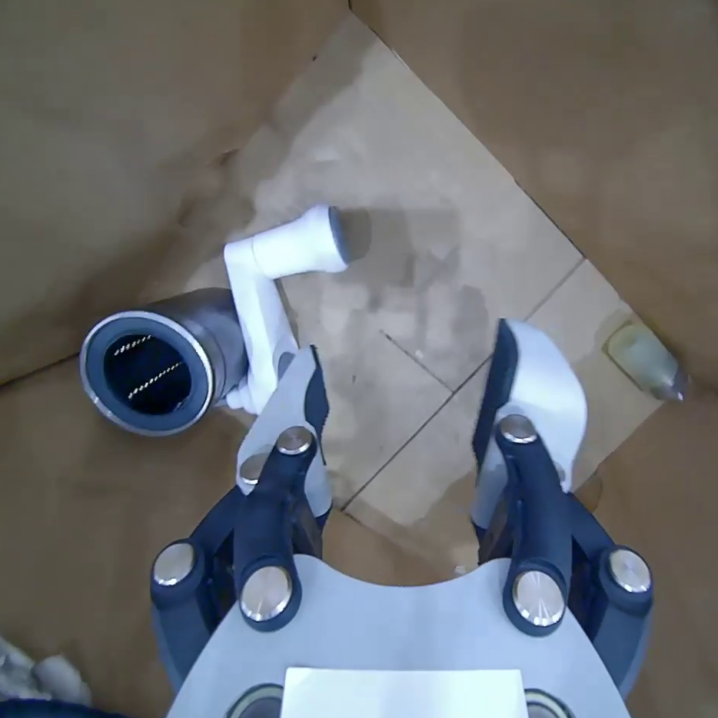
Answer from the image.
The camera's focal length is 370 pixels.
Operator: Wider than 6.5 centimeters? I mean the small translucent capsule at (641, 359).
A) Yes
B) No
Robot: B
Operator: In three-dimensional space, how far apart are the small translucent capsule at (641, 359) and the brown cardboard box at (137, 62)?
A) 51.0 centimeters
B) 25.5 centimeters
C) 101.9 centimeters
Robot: B
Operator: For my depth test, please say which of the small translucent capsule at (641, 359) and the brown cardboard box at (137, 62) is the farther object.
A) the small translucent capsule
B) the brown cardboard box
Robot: A
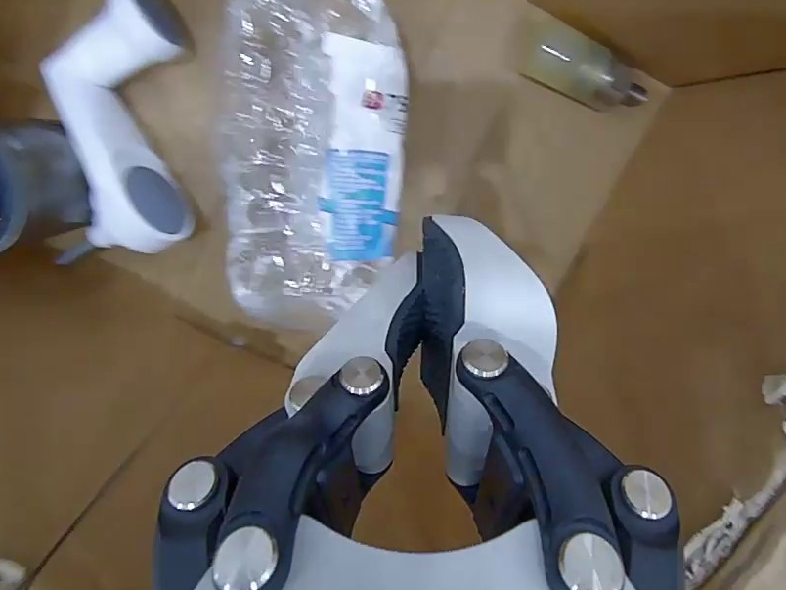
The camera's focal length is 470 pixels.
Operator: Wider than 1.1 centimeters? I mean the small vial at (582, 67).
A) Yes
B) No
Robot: A
